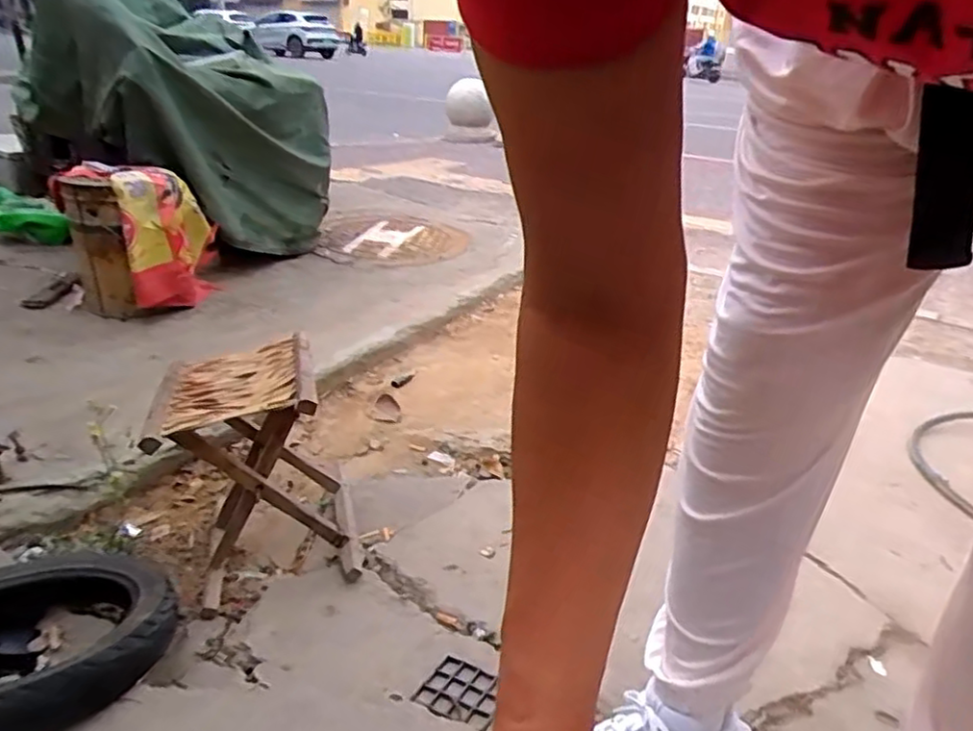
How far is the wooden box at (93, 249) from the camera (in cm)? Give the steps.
Edge pixels: (84, 180), (113, 318)
Actual size ≈ 33.8 cm
Size in pixels = sqrt((113 - 84)^2 + (318 - 180)^2) = 141 px
Focal length ≈ 650 px
Distance = focal length * actual size / size in pixels = 650 * 33.8 / 141 = 155.8 cm
